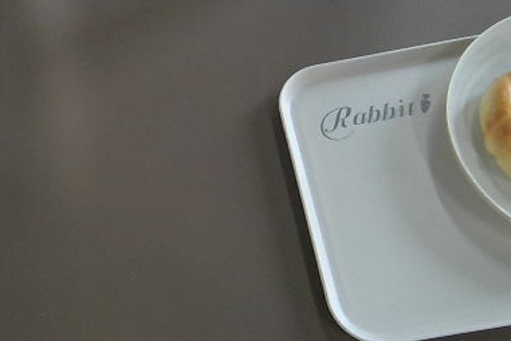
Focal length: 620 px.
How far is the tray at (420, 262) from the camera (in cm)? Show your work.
Actual span ≈ 22.1 cm
Edges: (417, 48), (469, 330)
Span in the image = √((469 − 417)² + (330 − 48)²) = 287 px
Distance = focal length × actual span ÷ span in the image = 620 × 22.1 ÷ 287 = 47.7 cm
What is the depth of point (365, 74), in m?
0.500
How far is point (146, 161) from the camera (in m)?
0.497
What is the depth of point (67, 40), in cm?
55.4
